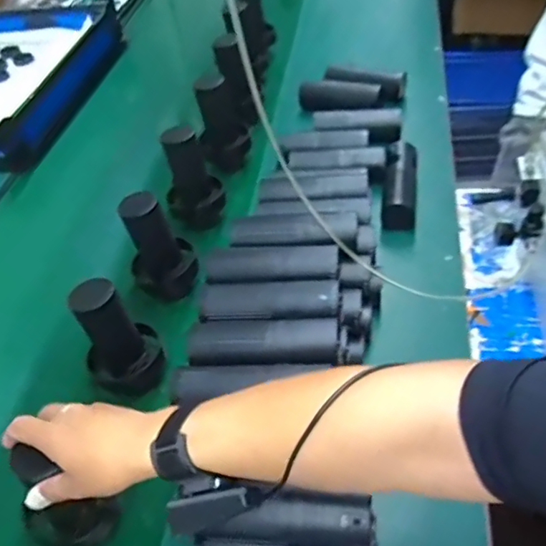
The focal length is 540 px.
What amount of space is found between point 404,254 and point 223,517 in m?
0.527

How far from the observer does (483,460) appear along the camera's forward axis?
0.314 meters

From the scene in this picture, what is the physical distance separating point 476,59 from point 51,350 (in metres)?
1.574

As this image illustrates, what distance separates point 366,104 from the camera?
44.31 inches

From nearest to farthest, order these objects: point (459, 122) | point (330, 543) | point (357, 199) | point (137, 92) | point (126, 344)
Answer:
point (330, 543)
point (126, 344)
point (357, 199)
point (137, 92)
point (459, 122)

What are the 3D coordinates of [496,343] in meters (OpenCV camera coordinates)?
(0.305, 0.096, 0.722)

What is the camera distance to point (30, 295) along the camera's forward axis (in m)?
0.963

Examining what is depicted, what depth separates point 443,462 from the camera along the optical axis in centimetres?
33.3

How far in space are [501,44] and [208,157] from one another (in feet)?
4.104

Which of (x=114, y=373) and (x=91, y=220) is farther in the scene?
(x=91, y=220)

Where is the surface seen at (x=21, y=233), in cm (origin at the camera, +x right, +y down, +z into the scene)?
(-42.3, -6.4, 95.2)

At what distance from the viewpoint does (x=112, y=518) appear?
618 mm

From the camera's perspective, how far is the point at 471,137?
1.918 meters

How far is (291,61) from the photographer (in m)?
1.302

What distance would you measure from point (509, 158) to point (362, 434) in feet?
2.769

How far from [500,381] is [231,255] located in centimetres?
41.6

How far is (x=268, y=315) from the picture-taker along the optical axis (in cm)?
60.8

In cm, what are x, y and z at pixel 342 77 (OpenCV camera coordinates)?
(13.9, -38.6, 111.3)

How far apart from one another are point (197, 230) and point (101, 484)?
53.4 centimetres

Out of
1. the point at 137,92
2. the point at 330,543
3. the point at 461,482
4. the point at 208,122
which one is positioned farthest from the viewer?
the point at 137,92

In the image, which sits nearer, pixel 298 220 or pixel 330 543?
pixel 330 543

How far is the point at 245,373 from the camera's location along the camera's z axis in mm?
549

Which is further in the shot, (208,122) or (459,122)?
(459,122)
